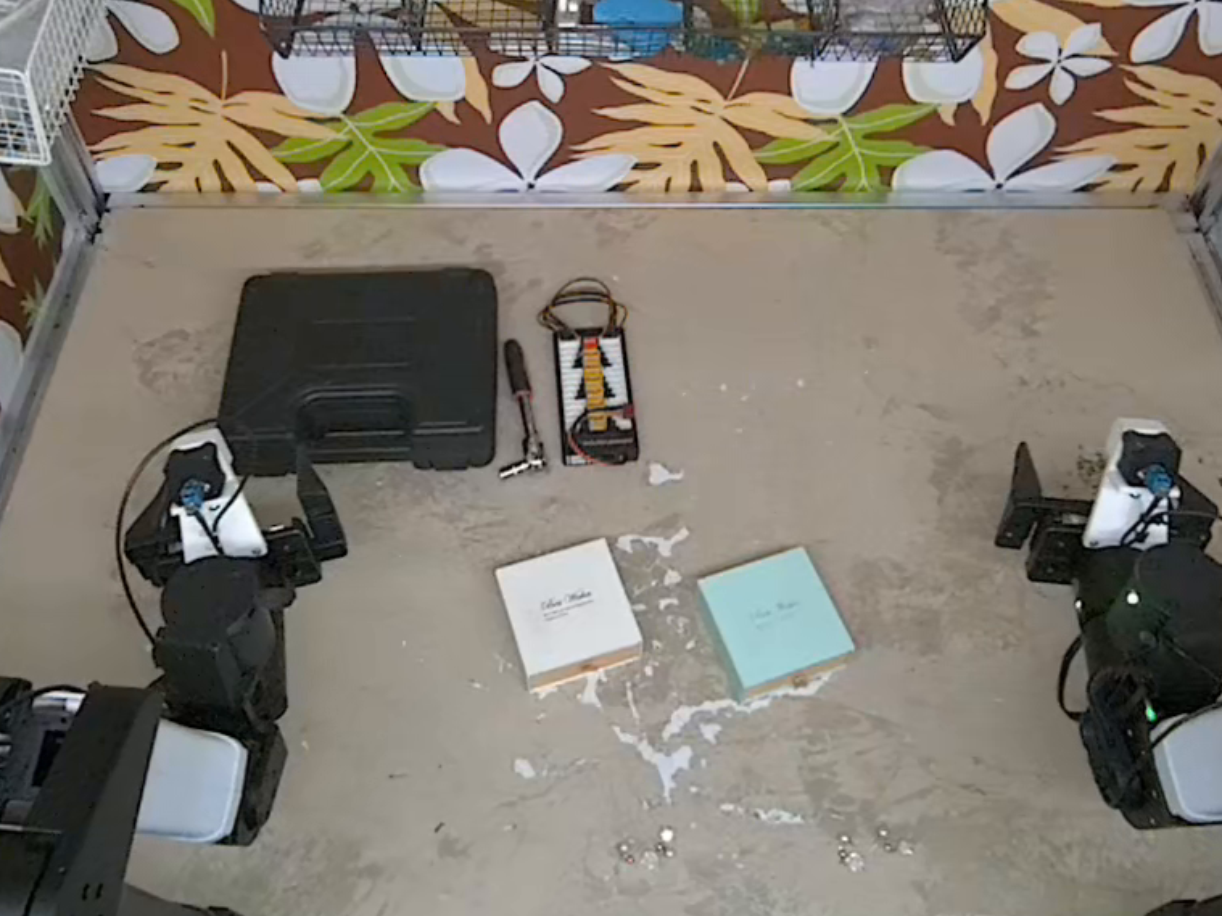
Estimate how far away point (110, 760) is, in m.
0.484
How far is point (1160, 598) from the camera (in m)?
0.699
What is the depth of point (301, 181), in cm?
126.0
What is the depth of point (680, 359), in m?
1.099
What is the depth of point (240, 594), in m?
0.696
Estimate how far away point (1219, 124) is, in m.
1.199
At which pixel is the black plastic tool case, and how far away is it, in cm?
(326, 364), 103.5 cm
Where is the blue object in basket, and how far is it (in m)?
(643, 18), 0.965 m
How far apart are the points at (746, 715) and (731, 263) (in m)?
0.463
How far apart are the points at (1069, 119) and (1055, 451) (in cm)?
35.8
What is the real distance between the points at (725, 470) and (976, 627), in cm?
24.2
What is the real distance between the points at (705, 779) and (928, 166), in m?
0.683
